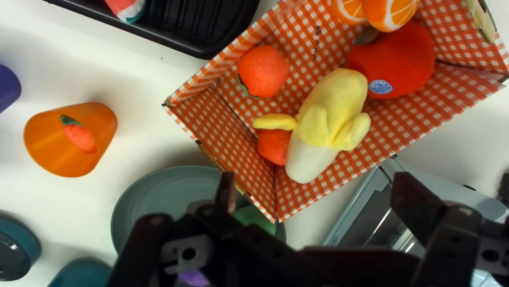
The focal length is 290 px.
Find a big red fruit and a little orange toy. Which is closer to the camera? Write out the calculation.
Big red fruit: at (391, 60), depth ≈ 26.7 cm
Little orange toy: at (273, 146), depth ≈ 32.9 cm
Comparison: 26.7 < 32.9
Closer to the camera: big red fruit
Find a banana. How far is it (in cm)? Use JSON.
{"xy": [325, 116], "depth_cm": 26.9}
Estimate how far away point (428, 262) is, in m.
0.079
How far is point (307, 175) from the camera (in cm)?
31.0
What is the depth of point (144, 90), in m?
0.365
